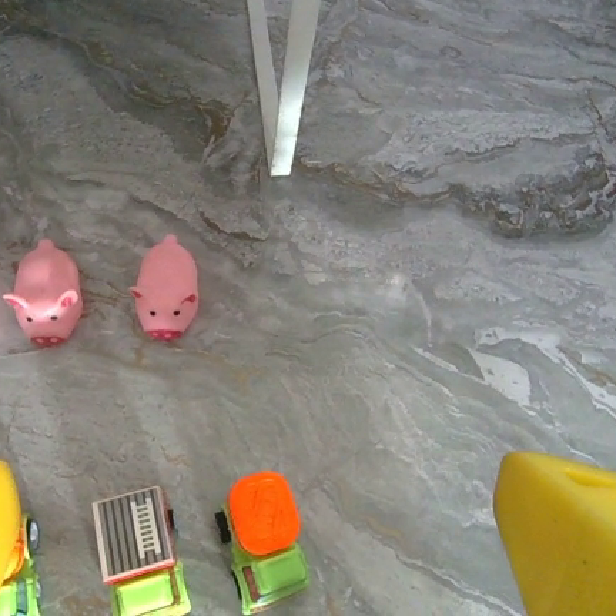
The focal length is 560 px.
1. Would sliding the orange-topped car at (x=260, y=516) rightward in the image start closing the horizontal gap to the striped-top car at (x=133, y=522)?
no
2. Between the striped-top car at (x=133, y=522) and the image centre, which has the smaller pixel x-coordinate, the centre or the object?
the object
